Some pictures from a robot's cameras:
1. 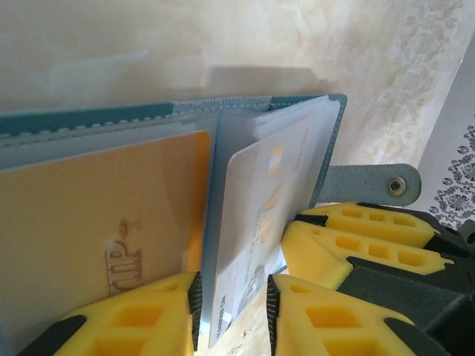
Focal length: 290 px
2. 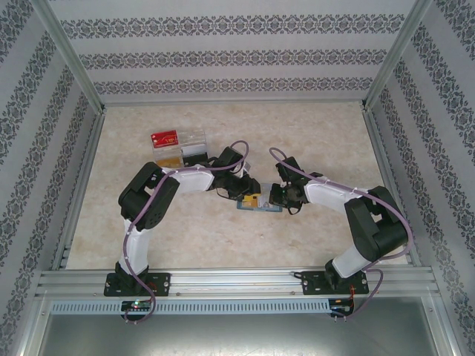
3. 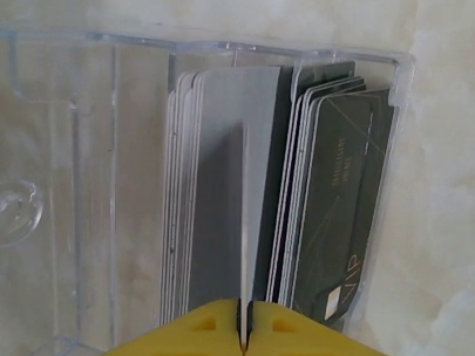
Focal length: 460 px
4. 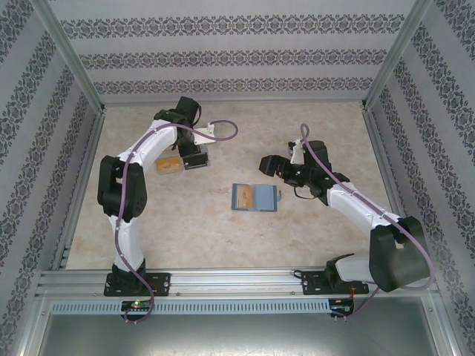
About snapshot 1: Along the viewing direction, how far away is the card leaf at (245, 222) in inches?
4.0 inches
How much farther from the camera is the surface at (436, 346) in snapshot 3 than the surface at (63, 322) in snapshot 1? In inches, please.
4.8 inches
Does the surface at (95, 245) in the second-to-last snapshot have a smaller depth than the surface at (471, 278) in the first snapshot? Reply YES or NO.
NO
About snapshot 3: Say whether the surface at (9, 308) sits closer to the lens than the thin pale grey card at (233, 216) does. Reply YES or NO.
NO
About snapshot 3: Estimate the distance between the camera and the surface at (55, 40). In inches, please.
7.8 inches
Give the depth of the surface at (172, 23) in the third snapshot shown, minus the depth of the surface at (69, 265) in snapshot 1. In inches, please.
4.6 inches
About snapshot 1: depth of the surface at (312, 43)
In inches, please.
4.5 inches
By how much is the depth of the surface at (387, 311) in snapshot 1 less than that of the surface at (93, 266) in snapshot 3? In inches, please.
6.5 inches
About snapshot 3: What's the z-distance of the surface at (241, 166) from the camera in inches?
4.7 inches
